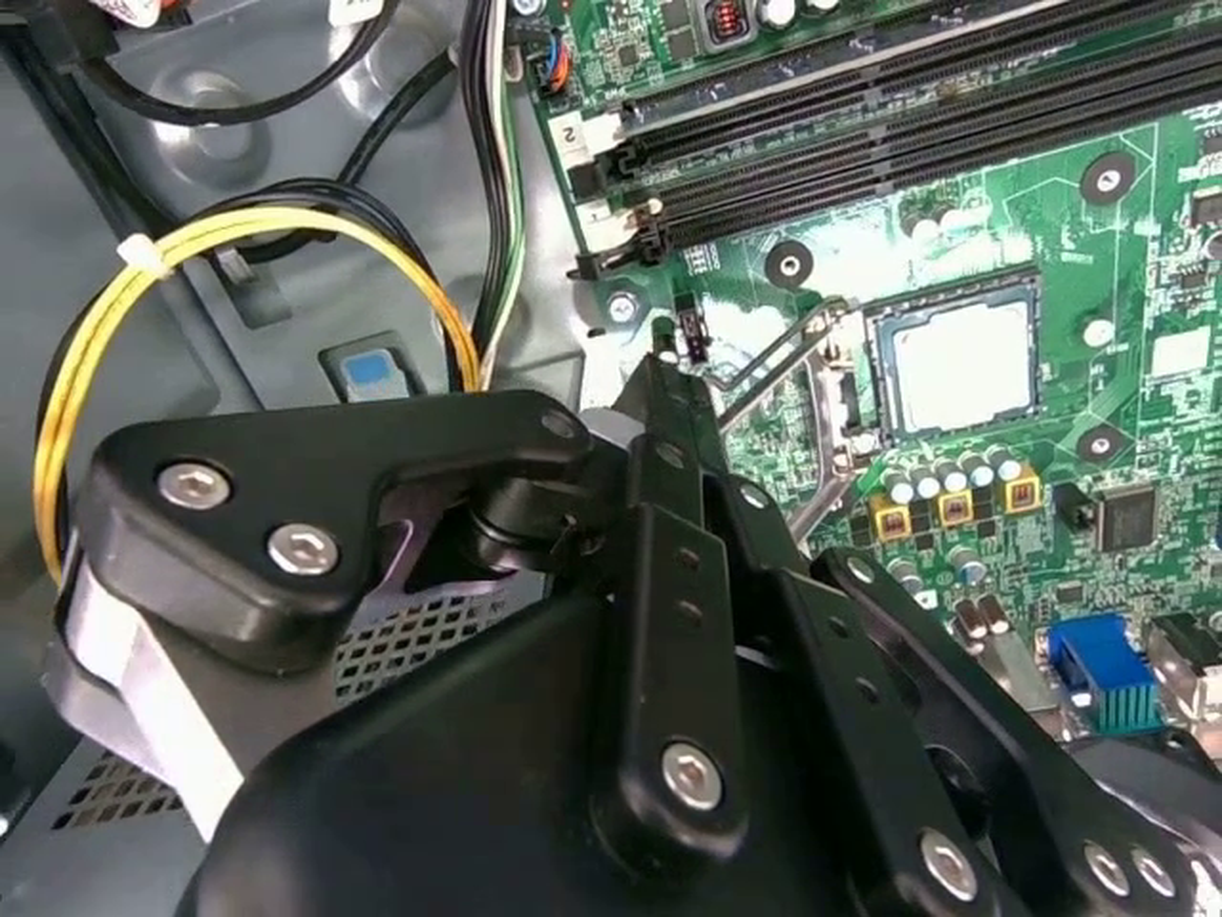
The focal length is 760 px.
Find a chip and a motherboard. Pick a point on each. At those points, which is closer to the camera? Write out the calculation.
Chip: at (1127, 511), depth ≈ 22.2 cm
Motherboard: at (923, 228), depth ≈ 17.8 cm
Depths: 17.8 < 22.2
Closer: motherboard
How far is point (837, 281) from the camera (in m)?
0.193
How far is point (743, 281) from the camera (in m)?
0.193
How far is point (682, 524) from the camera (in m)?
0.100
